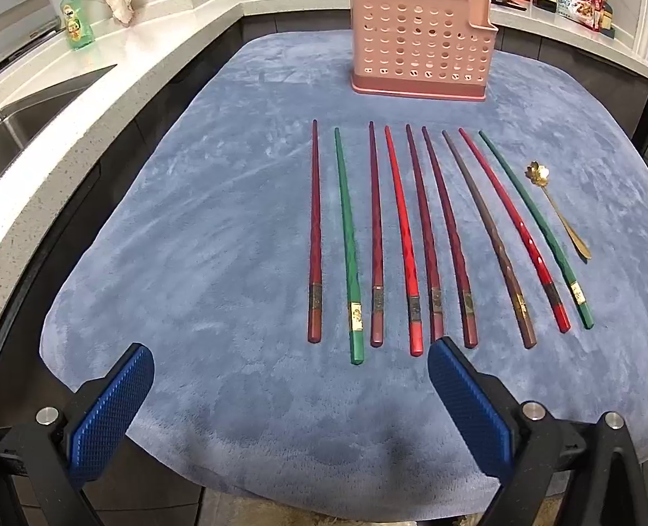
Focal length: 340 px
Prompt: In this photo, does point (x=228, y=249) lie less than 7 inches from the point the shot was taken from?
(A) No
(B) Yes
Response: (A)

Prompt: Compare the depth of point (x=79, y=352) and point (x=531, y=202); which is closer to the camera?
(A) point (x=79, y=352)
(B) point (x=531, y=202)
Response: (A)

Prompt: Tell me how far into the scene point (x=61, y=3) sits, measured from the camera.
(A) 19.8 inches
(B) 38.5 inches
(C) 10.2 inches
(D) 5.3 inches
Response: (A)

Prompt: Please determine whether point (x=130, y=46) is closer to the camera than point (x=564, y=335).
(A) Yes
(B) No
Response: (B)

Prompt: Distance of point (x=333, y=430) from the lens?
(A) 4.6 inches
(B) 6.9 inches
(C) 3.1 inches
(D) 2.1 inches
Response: (B)

